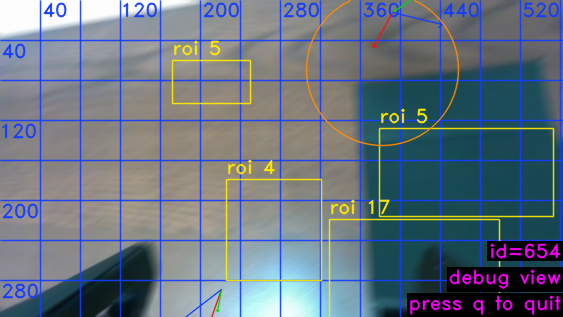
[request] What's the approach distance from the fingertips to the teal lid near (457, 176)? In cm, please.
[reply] Still 18.6 centimetres.
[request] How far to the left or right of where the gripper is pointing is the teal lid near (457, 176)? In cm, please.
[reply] Roughly 18.1 centimetres to the right.
